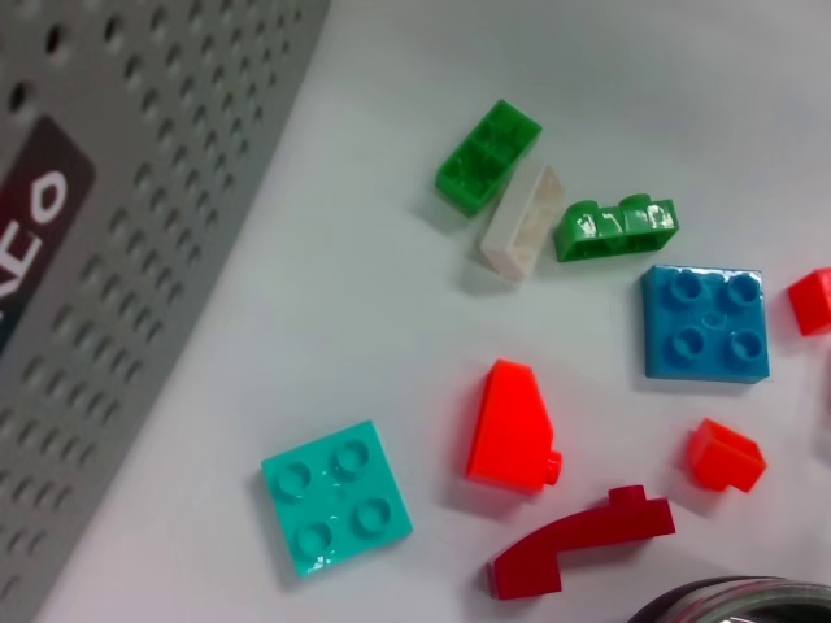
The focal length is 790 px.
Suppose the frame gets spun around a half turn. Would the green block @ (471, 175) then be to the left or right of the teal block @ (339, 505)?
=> Left.
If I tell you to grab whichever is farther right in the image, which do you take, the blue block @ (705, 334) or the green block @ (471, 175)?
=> The blue block.
